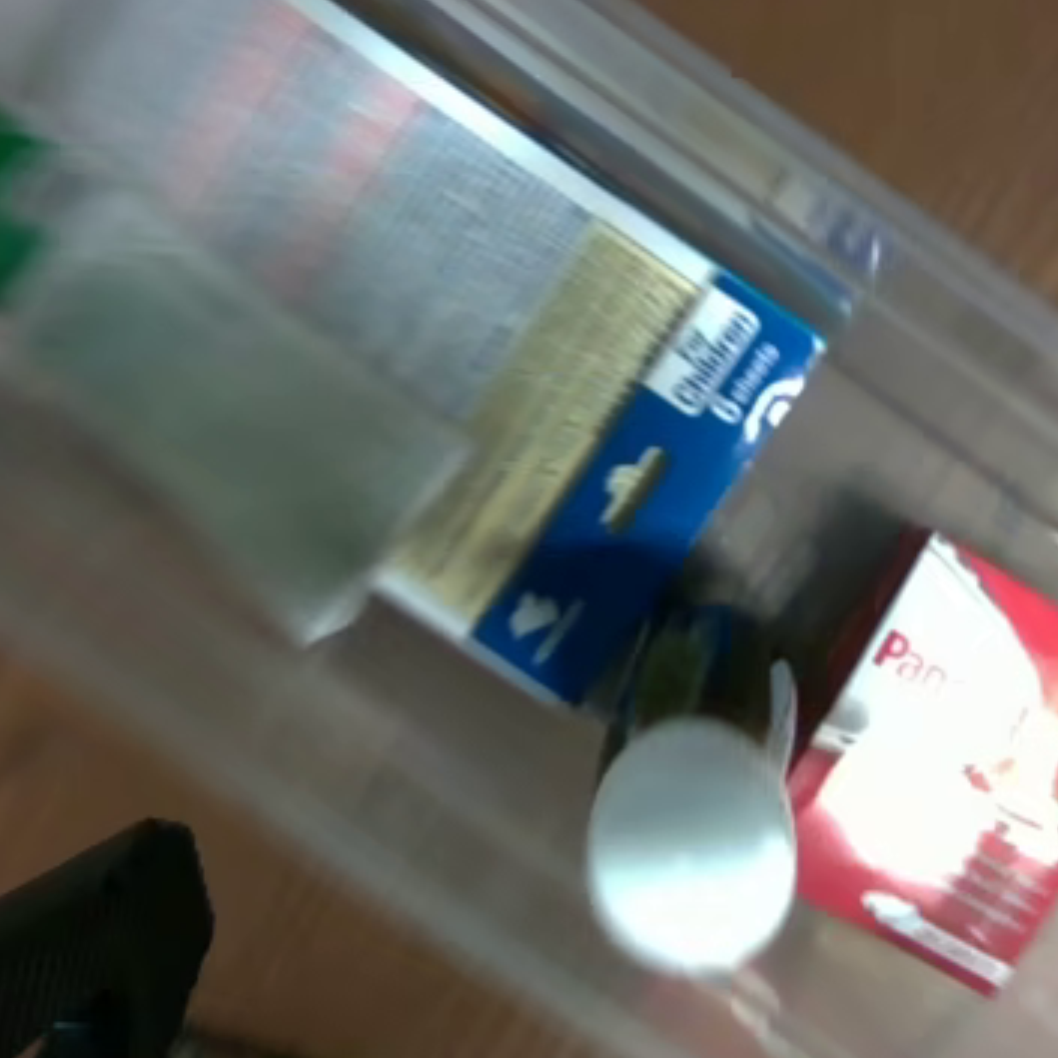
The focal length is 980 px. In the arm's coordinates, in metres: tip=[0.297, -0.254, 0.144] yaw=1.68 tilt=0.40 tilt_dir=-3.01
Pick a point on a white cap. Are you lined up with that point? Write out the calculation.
White cap: pixel (690, 822)
Going straight down, the gripper lands at: (637, 741)
Offset right in the picture ≈ 0.007 m
Offset up in the picture ≈ -0.010 m
Picture right, in the arm's axes = (cos(yaw), sin(yaw)) = (cos(1.68), sin(1.68)) = (-0.109, 0.994)
Picture up, in the arm's axes = (-sin(yaw), cos(yaw)) = (-0.994, -0.109)
Move = offset right · picture right + offset up · picture up = 0.007 · (-0.109, 0.994) + (-0.010) · (-0.994, -0.109) = (0.009, 0.008) m
Target = tip + move = (0.297, -0.254) + (0.009, 0.008) = (0.306, -0.246) m
Distance to move = √(0.009² + 0.008²) = 0.012 m
Lined up (within 0.02 m)? 0.012 < 0.02, so yes
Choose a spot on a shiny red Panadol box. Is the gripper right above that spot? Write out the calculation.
Shiny red Panadol box: pixel (984, 747)
Going straight down, the gripper lands at: (637, 741)
Offset right in the picture ≈ 0.075 m
Offset up in the picture ≈ -0.021 m
Picture right, in the arm's axes = (cos(yaw), sin(yaw)) = (cos(1.68), sin(1.68)) = (-0.109, 0.994)
Picture up, in the arm's axes = (-sin(yaw), cos(yaw)) = (-0.994, -0.109)
Move = offset right · picture right + offset up · picture up = 0.075 · (-0.109, 0.994) + (-0.021) · (-0.994, -0.109) = (0.013, 0.077) m
Target = tip + move = (0.297, -0.254) + (0.013, 0.077) = (0.310, -0.177) m
Distance to move = √(0.013² + 0.077²) = 0.078 m
Lined up (within 0.02 m)? 0.078 ≥ 0.02, so no
